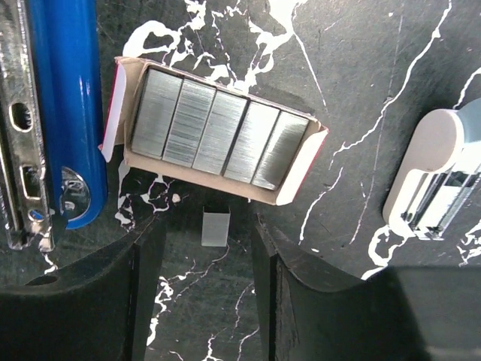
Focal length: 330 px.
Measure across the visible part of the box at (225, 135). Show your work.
True size ≈ 7.8 cm
Edges: (109, 105), (313, 159)
Size in the image = √((313 − 109)² + (159 − 105)²) = 211 px
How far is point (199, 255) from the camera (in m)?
0.171
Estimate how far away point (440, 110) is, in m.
0.127
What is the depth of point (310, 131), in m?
0.129
